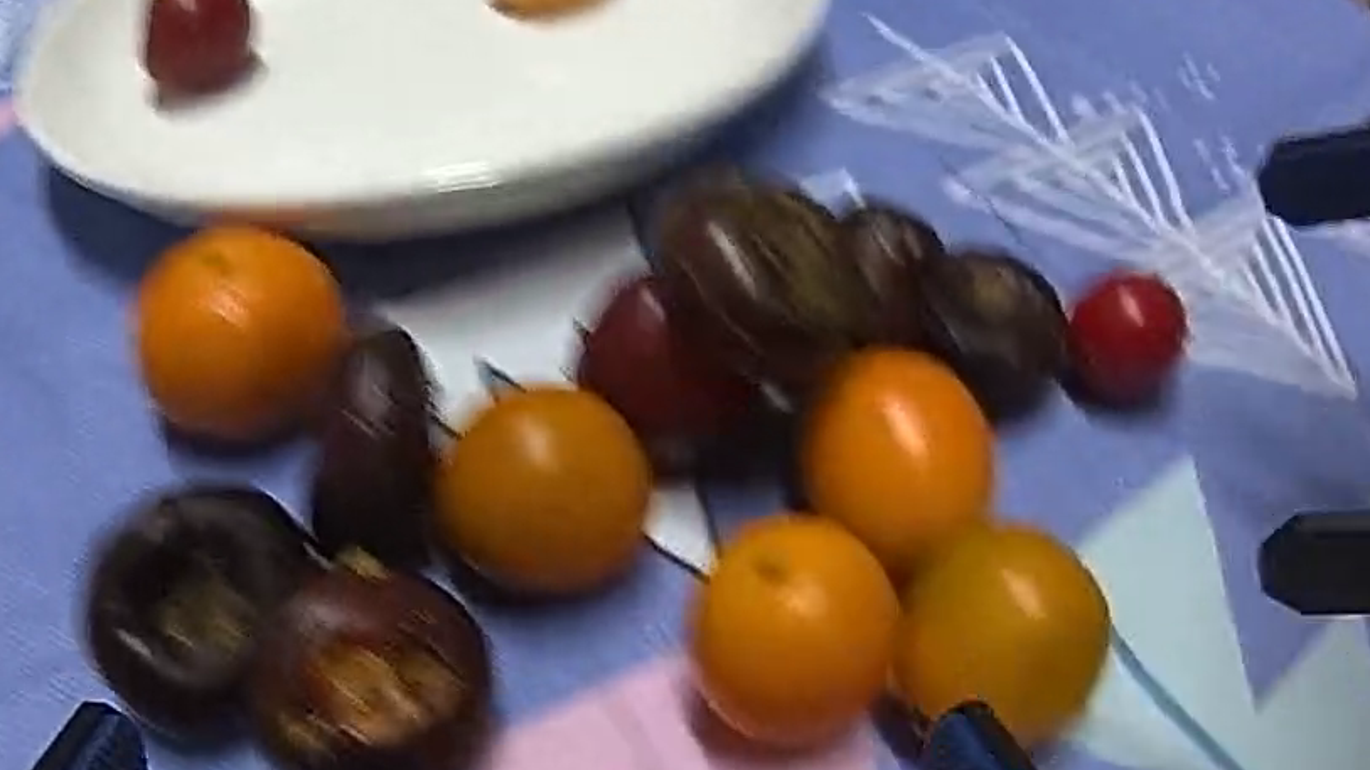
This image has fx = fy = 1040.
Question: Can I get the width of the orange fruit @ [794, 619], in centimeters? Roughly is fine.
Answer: 3

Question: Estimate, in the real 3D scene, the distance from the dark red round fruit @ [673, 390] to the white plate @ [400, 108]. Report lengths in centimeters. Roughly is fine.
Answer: 15

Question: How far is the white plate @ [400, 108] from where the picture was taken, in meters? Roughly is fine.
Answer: 0.30

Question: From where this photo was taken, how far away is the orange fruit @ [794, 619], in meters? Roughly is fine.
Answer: 0.15

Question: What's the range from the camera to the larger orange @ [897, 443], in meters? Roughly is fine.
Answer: 0.17

